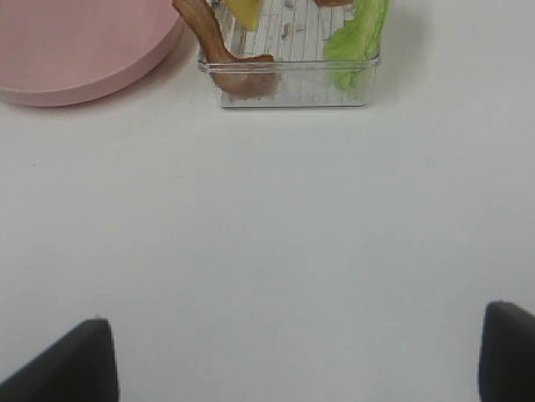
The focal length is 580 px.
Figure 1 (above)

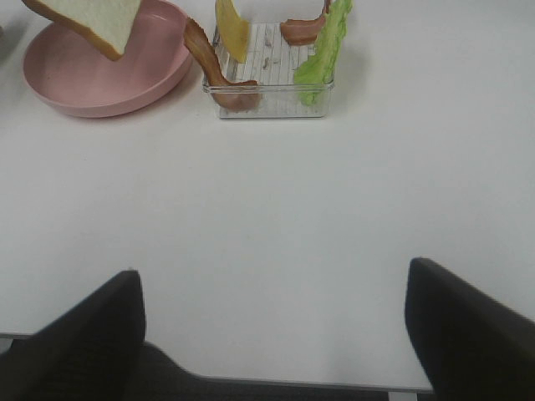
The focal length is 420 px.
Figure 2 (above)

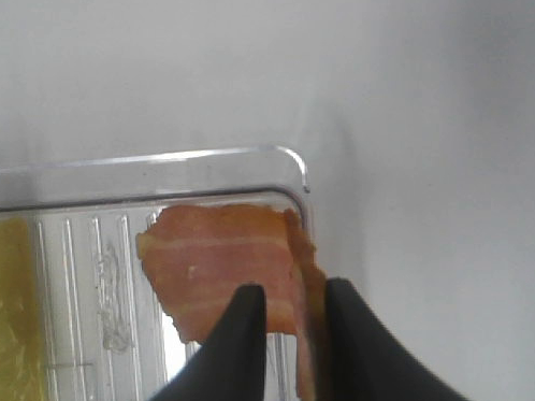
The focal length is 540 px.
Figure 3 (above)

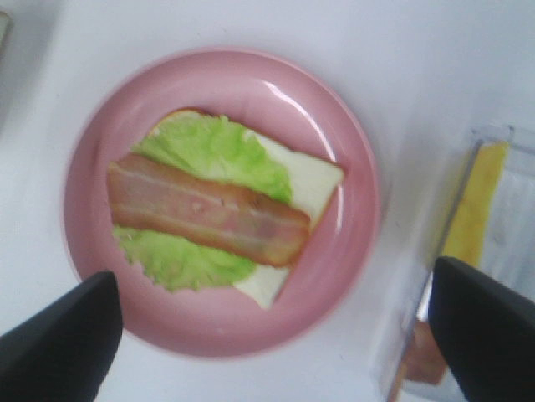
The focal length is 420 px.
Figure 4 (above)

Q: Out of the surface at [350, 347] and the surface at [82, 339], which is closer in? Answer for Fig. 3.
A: the surface at [350, 347]
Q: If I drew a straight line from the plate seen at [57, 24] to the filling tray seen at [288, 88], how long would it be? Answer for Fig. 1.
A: 23.4 cm
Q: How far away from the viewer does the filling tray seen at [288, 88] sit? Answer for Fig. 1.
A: 42.4 cm
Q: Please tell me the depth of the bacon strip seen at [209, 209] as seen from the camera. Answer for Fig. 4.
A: 26.6 cm
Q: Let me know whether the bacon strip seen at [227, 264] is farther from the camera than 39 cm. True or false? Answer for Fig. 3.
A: false
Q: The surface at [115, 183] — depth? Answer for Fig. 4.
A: 27.0 cm
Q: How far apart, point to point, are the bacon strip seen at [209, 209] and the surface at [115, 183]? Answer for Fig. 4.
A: 6.4 cm
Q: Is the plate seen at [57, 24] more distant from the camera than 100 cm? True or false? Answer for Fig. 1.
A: false
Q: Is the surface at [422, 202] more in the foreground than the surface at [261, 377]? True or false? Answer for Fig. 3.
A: false
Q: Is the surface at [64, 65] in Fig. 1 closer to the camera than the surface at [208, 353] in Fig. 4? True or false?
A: false
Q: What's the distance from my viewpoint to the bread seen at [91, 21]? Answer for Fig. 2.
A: 39.3 cm
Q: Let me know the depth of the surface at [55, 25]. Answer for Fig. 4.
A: 31.0 cm
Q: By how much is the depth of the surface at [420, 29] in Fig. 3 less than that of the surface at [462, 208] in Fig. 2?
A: 18.4 cm
